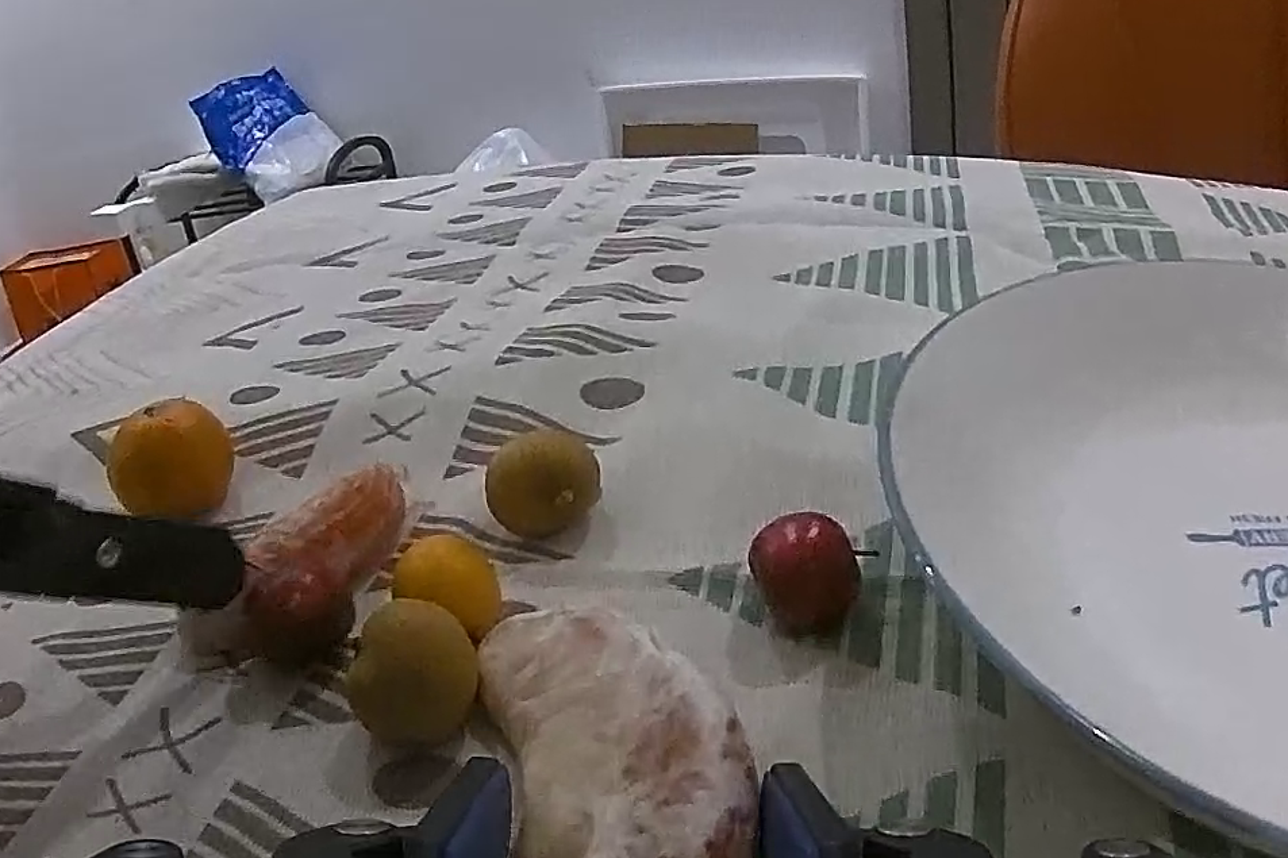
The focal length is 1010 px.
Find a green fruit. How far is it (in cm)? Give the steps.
Position in the image: (545, 476)
Opposite edges: (489, 508), (595, 456)
Size in pixels = √((595 − 489)² + (508 − 456)²) = 118 px
Real size ≈ 2.8 cm
Depth = focal length × real size / size in pixels = 1010 × 2.8 / 118 = 24.0 cm
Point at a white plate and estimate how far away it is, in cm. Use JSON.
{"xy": [1108, 451], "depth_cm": 22.7}
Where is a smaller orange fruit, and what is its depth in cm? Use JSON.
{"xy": [169, 458], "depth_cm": 26.6}
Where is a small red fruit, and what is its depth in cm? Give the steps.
Position in the image: (807, 580)
Opposite edges: (787, 515), (825, 629)
Size in pixels = √((825 − 787)² + (629 − 515)²) = 120 px
Real size ≈ 2.4 cm
Depth = focal length × real size / size in pixels = 1010 × 2.4 / 120 = 20.2 cm
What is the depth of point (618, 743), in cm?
13.9
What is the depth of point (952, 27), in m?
1.411
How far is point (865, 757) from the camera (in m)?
0.175
